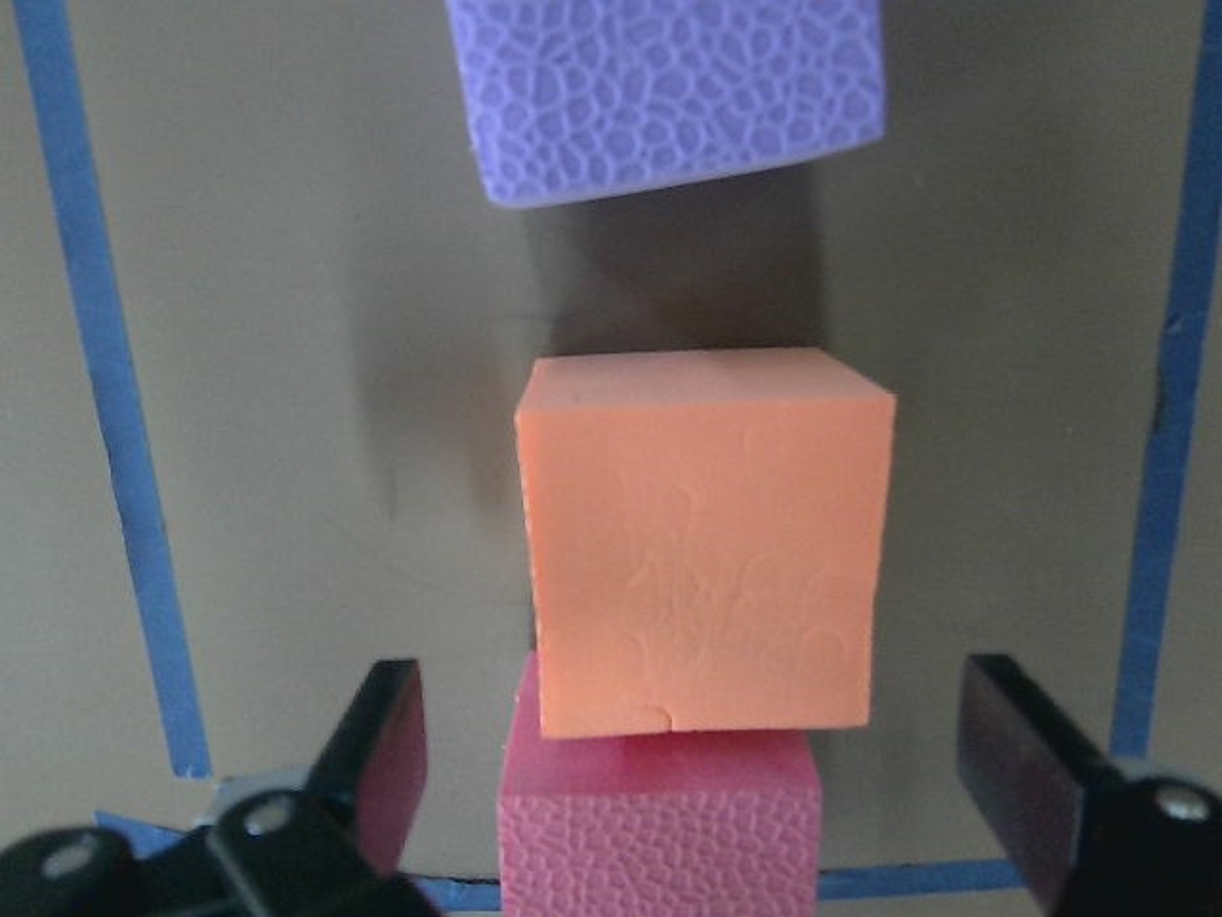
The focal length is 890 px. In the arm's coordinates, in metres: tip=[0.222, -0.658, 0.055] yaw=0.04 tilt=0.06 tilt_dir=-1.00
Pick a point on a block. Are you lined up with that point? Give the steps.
Block: pixel (596, 96)
Where the gripper would land: (690, 672)
Gap right in the picture ≈ -0.013 m
Gap up in the picture ≈ 0.095 m
Picture right, in the arm's axes = (cos(yaw), sin(yaw)) = (cos(0.04), sin(0.04)) = (0.999, 0.040)
Picture up, in the arm's axes = (-sin(yaw), cos(yaw)) = (-0.040, 0.999)
Move = gap right × picture right + gap up × picture up = -0.013 × (0.999, 0.040) + 0.095 × (-0.040, 0.999) = (-0.017, 0.094) m
New position = tip + move = (0.222, -0.658) + (-0.017, 0.094) = (0.205, -0.564) m
Distance to move = √((-0.017)² + 0.094²) = 0.096 m
Lined up (within 0.02 m)? 0.096 ≥ 0.02, so no
